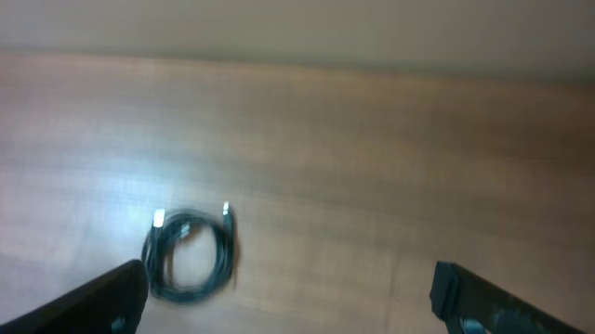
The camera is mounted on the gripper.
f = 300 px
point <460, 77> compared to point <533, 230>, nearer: Point <533, 230>
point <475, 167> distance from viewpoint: 16.5in
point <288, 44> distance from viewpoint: 19.8in
